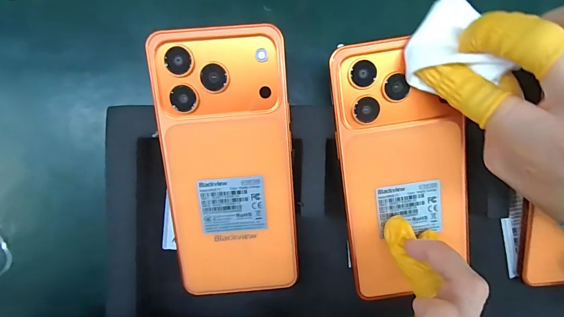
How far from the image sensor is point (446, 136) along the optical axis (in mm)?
201

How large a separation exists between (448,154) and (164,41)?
17.7cm

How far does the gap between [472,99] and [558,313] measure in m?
0.19

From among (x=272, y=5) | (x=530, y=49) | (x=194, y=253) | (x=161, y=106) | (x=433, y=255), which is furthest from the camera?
(x=272, y=5)

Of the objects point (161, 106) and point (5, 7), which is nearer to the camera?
point (161, 106)

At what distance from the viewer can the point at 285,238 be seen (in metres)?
0.21

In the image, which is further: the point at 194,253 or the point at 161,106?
the point at 194,253

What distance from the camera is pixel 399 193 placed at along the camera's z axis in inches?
8.26

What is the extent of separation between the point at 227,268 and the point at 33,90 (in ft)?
0.63

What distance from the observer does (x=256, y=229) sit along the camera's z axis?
0.701 feet

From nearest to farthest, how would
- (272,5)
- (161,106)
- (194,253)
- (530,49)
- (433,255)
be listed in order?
(530,49) → (433,255) → (161,106) → (194,253) → (272,5)

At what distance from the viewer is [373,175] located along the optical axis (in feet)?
0.68

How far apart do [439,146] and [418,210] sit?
42mm

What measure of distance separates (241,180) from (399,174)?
0.10 metres

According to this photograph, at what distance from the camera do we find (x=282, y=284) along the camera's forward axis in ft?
0.73

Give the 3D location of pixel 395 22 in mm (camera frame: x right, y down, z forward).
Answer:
(80, -96, 238)

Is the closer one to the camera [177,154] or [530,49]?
[530,49]

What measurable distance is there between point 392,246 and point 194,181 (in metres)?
0.13

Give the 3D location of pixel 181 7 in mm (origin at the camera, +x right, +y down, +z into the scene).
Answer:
(-70, -105, 235)

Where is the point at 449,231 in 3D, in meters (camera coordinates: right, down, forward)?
(0.107, 0.047, 0.216)

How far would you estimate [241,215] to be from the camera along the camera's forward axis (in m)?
0.21

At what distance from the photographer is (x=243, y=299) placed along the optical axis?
9.03 inches

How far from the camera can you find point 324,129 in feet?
0.69
